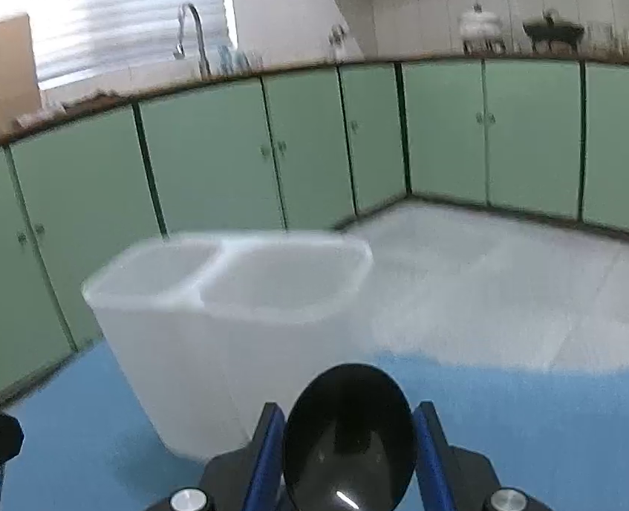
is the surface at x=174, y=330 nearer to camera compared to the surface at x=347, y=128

yes

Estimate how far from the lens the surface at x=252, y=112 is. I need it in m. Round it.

about 1.6 m

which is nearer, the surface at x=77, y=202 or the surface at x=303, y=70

the surface at x=77, y=202

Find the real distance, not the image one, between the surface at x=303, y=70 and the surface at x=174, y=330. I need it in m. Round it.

about 1.7 m

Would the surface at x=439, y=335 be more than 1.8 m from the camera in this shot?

no

